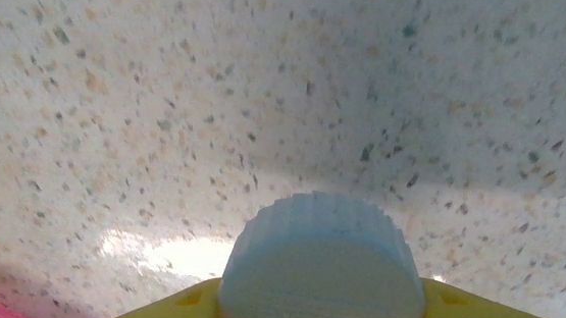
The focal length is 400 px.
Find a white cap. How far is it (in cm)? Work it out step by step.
Pixel: (322, 293)
Opposite edges: (219, 300), (420, 281)
Size in the image = √((420 − 219)² + (300 − 281)²) = 202 px
Real size ≈ 3.9 cm
Depth = focal length × real size ÷ size in the image = 400 × 3.9 ÷ 202 = 7.7 cm
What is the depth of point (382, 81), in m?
0.113
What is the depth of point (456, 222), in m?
0.122
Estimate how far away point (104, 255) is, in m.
0.138
